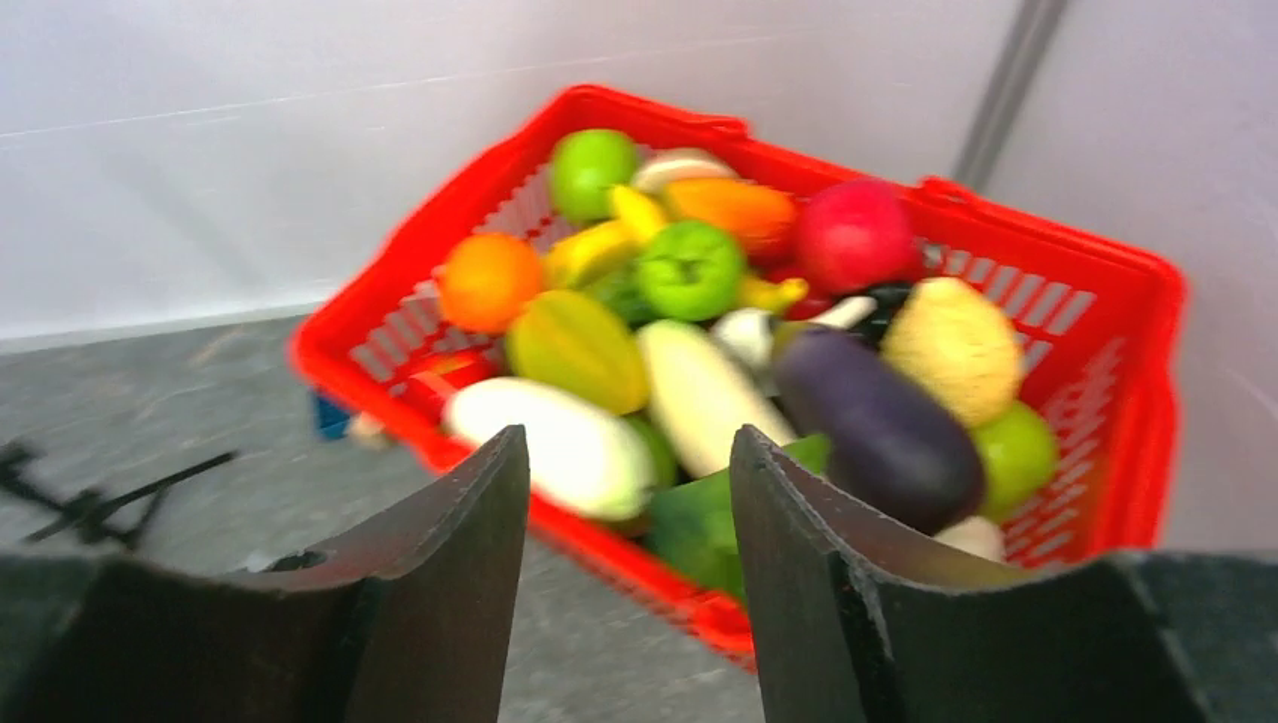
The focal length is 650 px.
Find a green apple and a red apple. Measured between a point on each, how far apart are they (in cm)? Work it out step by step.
Green apple: at (689, 270), depth ~ 40.5 cm
Red apple: at (858, 252), depth ~ 40.4 cm
Gap in the image plane ~ 10.6 cm
Depth gap = 40.5 - 40.4 = 0.1 cm
Straight-line distance = sqrt(gap in the image plane**2 + depth gap**2) = sqrt(10.6**2 + 0.1**2) = 10.6 cm
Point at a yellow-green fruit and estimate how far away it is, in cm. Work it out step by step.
Location: (570, 342)
Edge pixels: (515, 320), (645, 372)
Apparent span = sqrt((645 - 515)**2 + (372 - 320)**2) = 140 px
True span ~ 8.8 cm
Depth = focal length * true span / apparent span = 650 * 8.8 / 140 = 40.9 cm
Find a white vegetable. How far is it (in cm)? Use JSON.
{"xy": [588, 451], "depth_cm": 32.1}
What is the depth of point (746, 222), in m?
0.447
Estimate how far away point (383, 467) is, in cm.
61.3
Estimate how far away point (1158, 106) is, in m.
0.452
